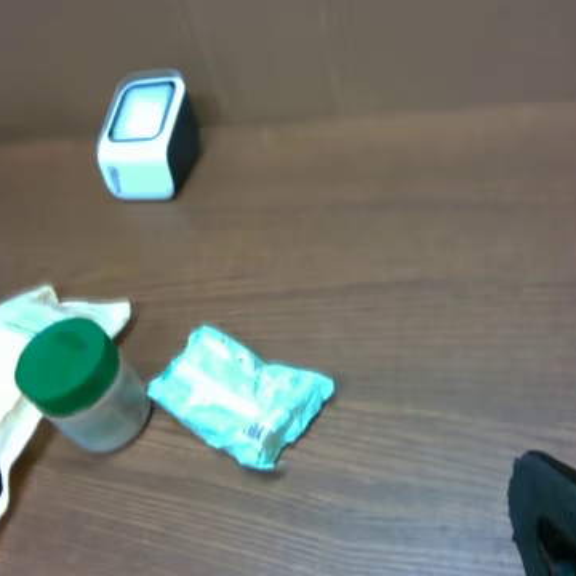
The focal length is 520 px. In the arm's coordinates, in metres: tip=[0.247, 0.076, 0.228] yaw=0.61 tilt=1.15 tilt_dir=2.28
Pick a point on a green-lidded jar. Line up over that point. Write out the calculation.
Green-lidded jar: at (77, 378)
Going straight down, the gripper lands: below the image
Offset right in the image ≈ -0.159 m
Offset up in the image ≈ 0.134 m
Image right, in the arm's axes = (cos(yaw), sin(yaw)) = (cos(0.61), sin(0.61)) = (0.820, 0.573)
Image up, in the arm's axes = (-sin(yaw), cos(yaw)) = (-0.573, 0.820)
Move = offset right × image right + offset up × image up = -0.159 × (0.820, 0.573) + 0.134 × (-0.573, 0.820) = (-0.207, 0.019) m
Target = tip + move = (0.247, 0.076) + (-0.207, 0.019) = (0.040, 0.095) m
Distance to move = √((-0.207)² + 0.019²) = 0.208 m
Lined up before the move (within 0.02 m)? 0.208 ≥ 0.02, so no
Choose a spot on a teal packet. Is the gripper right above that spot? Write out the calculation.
Teal packet: at (247, 400)
Going straight down, the gripper lands: below the image
Offset right in the image ≈ -0.064 m
Offset up in the image ≈ 0.140 m
Image right, in the arm's axes = (cos(yaw), sin(yaw)) = (cos(0.61), sin(0.61)) = (0.820, 0.573)
Image up, in the arm's axes = (-sin(yaw), cos(yaw)) = (-0.573, 0.820)
Move = offset right × image right + offset up × image up = -0.064 × (0.820, 0.573) + 0.140 × (-0.573, 0.820) = (-0.133, 0.078) m
Target = tip + move = (0.247, 0.076) + (-0.133, 0.078) = (0.114, 0.154) m
Distance to move = √((-0.133)² + 0.078²) = 0.154 m
Lined up (within 0.02 m)? 0.154 ≥ 0.02, so no
